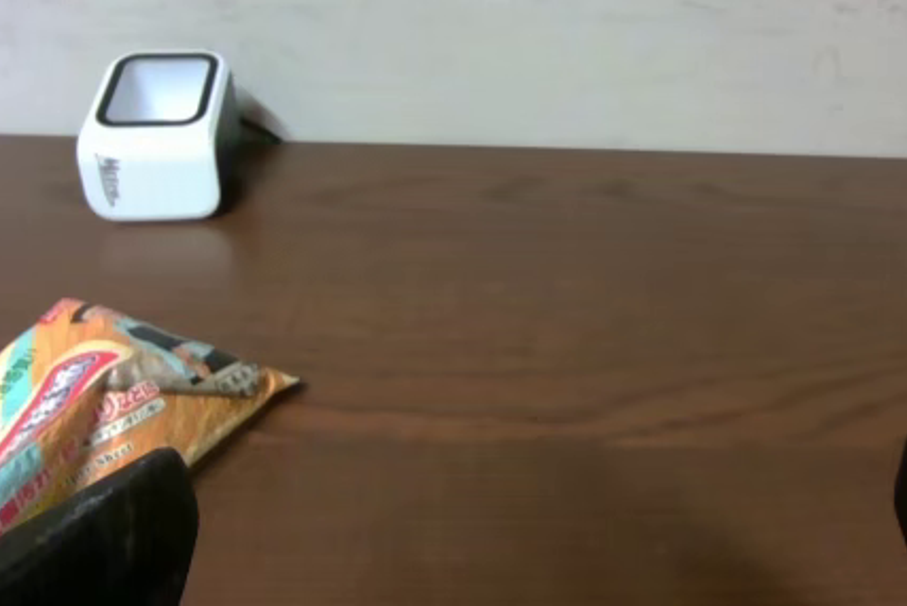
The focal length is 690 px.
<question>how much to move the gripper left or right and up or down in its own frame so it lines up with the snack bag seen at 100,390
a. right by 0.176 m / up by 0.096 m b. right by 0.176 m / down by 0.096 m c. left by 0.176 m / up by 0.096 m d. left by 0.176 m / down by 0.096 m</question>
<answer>d</answer>
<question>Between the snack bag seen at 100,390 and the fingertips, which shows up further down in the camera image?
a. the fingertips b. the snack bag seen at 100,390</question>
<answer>a</answer>
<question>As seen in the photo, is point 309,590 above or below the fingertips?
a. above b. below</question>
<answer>b</answer>
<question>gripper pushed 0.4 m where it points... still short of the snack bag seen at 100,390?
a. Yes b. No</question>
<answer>b</answer>
